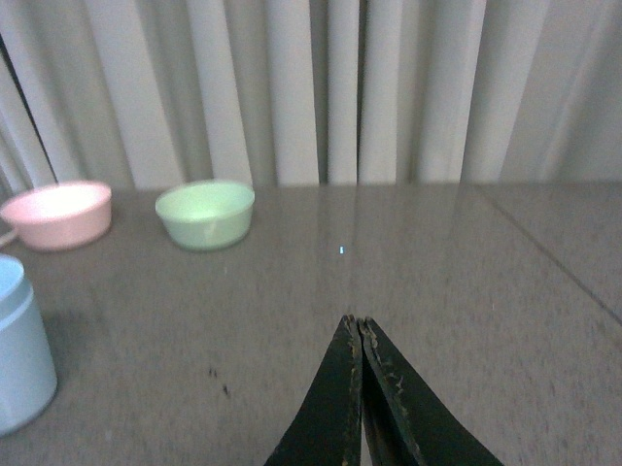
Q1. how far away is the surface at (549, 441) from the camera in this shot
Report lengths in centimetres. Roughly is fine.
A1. Estimated at 24 centimetres.

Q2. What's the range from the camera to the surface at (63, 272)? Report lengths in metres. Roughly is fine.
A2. Depth: 0.42 metres.

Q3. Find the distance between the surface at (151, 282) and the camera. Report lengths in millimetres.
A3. Around 403 millimetres.

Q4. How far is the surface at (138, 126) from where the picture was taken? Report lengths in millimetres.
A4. It's 588 millimetres away.

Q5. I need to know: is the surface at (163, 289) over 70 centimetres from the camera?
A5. No.

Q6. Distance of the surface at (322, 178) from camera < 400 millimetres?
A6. No.

